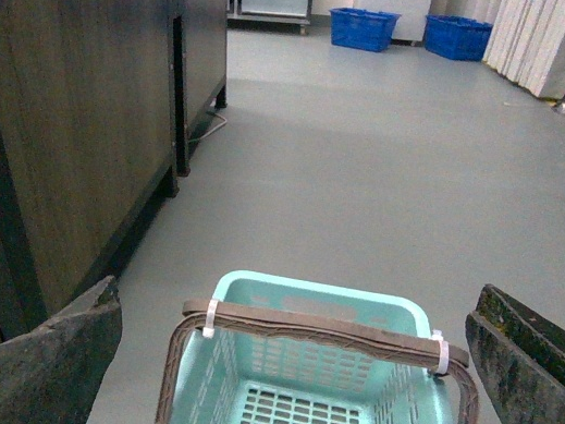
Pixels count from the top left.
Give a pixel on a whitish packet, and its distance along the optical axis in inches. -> I'd need a view that shows the whitish packet, and this one doesn't.
